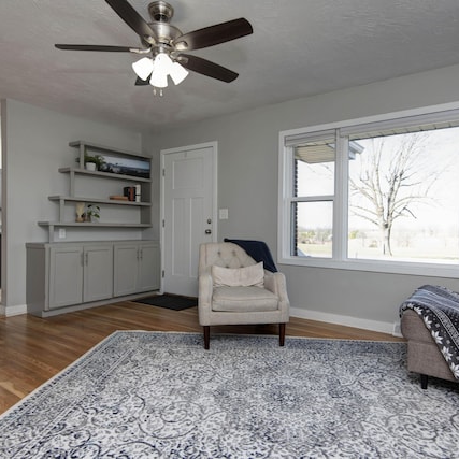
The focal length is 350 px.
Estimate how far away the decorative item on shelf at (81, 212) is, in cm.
448.0
